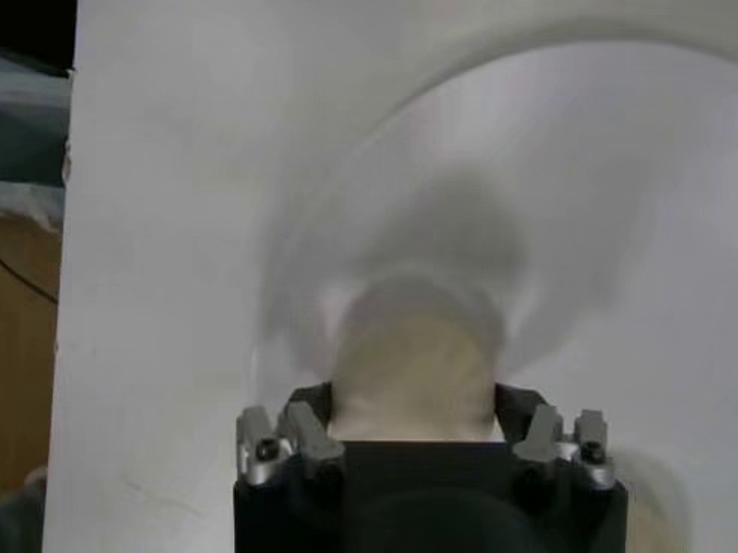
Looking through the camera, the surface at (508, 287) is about 9 inches away.
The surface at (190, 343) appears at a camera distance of 10 inches.
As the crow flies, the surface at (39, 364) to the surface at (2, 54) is 22 inches.
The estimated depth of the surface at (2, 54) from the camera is 27 inches.
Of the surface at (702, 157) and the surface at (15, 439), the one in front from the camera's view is the surface at (702, 157).
